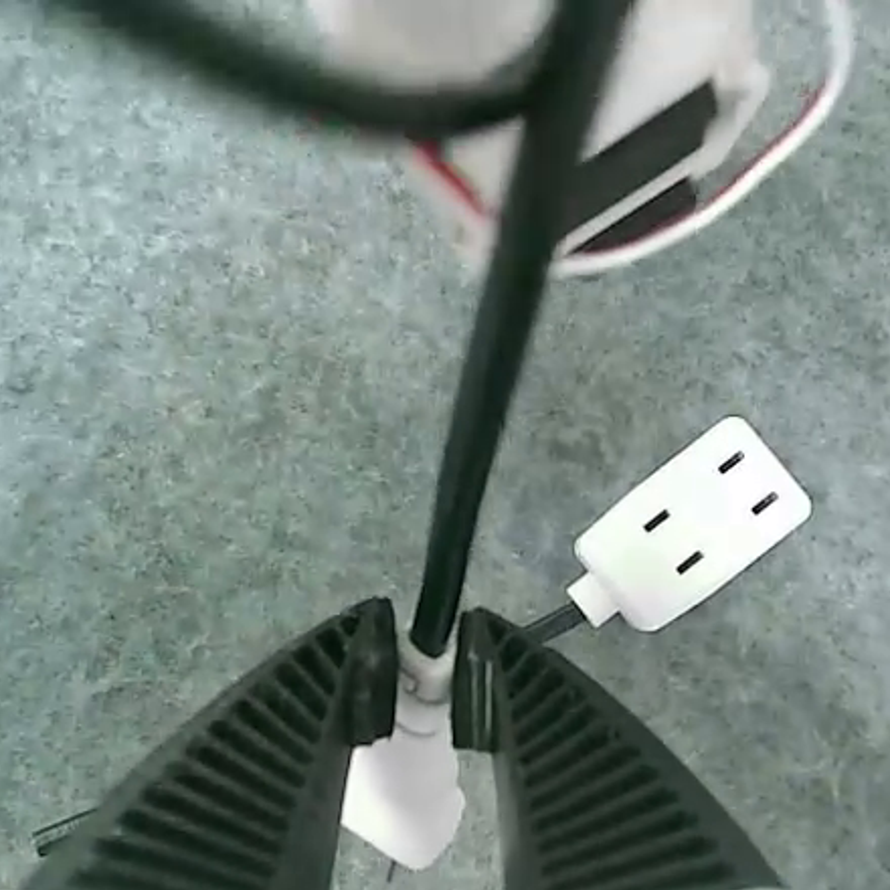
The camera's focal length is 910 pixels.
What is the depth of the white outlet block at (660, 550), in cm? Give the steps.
Physical span ≈ 5.7 cm
Opposite edges: (584, 612), (777, 459)
Apparent span = √((777 - 584)² + (612 - 459)²) = 246 px
Distance = focal length × physical span / apparent span = 910 × 5.7 / 246 = 21.1 cm
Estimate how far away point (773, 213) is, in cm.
24.2
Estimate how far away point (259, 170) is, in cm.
23.6
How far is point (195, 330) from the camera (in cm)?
22.8
